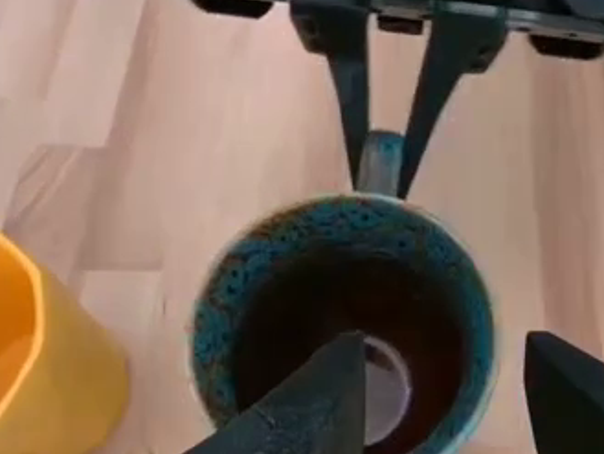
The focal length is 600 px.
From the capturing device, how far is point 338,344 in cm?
10.0

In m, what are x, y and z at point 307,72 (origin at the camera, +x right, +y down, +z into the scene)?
(0.005, -0.096, 0.381)

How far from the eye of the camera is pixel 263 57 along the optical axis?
39.0 centimetres

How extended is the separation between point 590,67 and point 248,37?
0.722ft

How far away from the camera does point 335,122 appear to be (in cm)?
36.1

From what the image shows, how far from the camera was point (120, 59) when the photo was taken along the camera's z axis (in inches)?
15.86

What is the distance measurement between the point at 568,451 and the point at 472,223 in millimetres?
250

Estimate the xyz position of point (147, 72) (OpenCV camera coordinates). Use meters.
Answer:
(-0.094, -0.096, 0.395)

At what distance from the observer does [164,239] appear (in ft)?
1.114

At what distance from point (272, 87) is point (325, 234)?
0.177 m

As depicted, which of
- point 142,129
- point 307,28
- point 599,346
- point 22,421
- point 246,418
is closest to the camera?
point 246,418

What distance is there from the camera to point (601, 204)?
1.033 feet

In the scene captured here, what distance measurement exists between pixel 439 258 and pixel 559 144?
0.557 ft

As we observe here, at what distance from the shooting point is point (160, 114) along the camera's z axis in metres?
0.379

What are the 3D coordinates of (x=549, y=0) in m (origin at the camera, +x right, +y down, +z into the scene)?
(0.096, -0.088, 0.221)

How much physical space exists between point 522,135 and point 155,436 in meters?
0.257

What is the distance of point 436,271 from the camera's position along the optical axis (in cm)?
21.9

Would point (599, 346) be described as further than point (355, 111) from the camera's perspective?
Yes

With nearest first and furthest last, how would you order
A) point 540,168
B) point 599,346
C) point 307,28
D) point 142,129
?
point 307,28 < point 599,346 < point 540,168 < point 142,129

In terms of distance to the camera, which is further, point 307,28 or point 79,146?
point 79,146

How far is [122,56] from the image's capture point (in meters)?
0.403

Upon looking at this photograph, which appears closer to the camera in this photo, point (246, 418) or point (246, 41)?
point (246, 418)

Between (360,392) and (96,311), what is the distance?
262 millimetres
